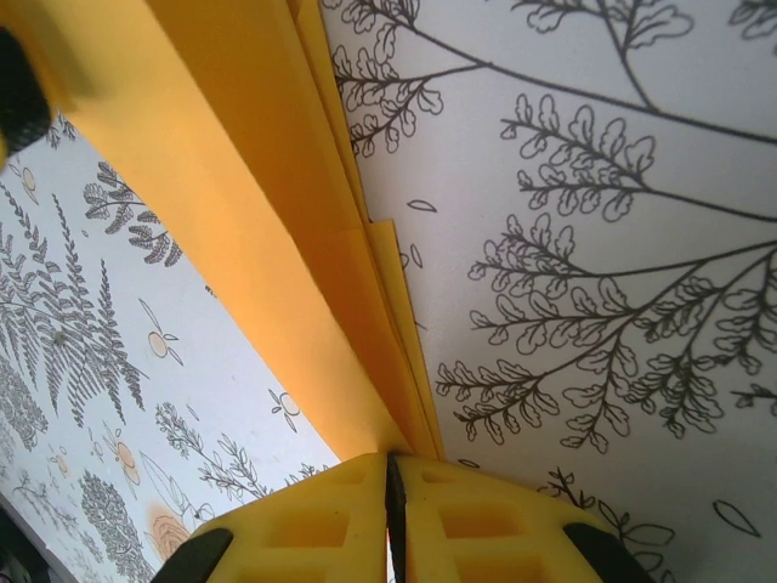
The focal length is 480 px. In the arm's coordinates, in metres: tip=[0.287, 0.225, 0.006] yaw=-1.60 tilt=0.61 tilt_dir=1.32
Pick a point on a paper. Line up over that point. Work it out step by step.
Paper: pixel (567, 158)
Spot straight below the gripper: (398, 471)
Offset right in the picture ~ 0.027 m
Offset up in the picture ~ 0.060 m
Picture right, in the arm's axes = (cos(yaw), sin(yaw)) = (cos(-1.60), sin(-1.60)) = (-0.029, -1.000)
Picture up, in the arm's axes = (-sin(yaw), cos(yaw)) = (1.000, -0.029)
Move = offset right * picture right + offset up * picture up = 0.027 * (-0.029, -1.000) + 0.060 * (1.000, -0.029) = (0.059, -0.029) m
Goal = tip + move = (0.287, 0.225) + (0.059, -0.029) = (0.346, 0.196) m
Length of the move = sqrt(0.059**2 + (-0.029)**2) = 0.066 m
Lined up already (within 0.02 m)? 0.066 >= 0.02, so no
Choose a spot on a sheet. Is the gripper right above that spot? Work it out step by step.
Sheet: pixel (147, 422)
Spot straight below the gripper: (398, 471)
Offset right in the picture ~ -0.098 m
Offset up in the picture ~ -0.024 m, after correcting for the viewing angle (in raw pixels, the point is above the landing spot)
Picture right, in the arm's axes = (cos(yaw), sin(yaw)) = (cos(-1.60), sin(-1.60)) = (-0.029, -1.000)
Picture up, in the arm's axes = (-sin(yaw), cos(yaw)) = (1.000, -0.029)
Move = offset right * picture right + offset up * picture up = -0.098 * (-0.029, -1.000) + (-0.024) * (1.000, -0.029) = (-0.021, 0.099) m
Goal = tip + move = (0.287, 0.225) + (-0.021, 0.099) = (0.266, 0.324) m
Length of the move = sqrt((-0.021)**2 + 0.099**2) = 0.101 m
Lined up (within 0.02 m)? 0.101 >= 0.02, so no
